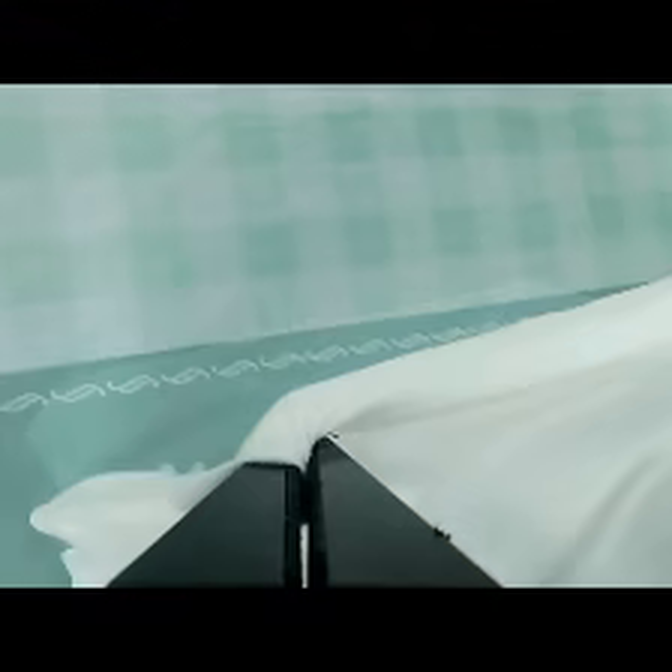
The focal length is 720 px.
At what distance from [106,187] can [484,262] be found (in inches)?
11.69

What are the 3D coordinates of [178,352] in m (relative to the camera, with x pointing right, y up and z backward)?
(-0.090, -0.003, -0.481)

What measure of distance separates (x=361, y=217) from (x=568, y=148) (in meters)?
0.215

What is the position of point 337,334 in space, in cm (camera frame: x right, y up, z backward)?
(1.8, 1.0, -52.7)

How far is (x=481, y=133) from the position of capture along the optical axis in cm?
59.1

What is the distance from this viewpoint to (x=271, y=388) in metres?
0.504

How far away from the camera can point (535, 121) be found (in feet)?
2.013

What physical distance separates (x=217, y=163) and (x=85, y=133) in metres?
0.089

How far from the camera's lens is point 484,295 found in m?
0.580

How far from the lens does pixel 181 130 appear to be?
19.58 inches

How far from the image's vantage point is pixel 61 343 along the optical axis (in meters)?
0.454

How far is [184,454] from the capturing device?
0.476 meters

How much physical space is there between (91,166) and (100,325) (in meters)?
0.105

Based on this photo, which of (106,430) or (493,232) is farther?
(493,232)

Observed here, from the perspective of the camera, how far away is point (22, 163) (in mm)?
457

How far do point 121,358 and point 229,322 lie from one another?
7.7 centimetres

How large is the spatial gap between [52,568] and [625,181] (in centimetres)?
56.1

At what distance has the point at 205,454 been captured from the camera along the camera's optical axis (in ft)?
1.580

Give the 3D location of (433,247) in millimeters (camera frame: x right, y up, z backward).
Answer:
(94, 79, -565)

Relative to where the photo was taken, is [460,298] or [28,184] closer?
[28,184]
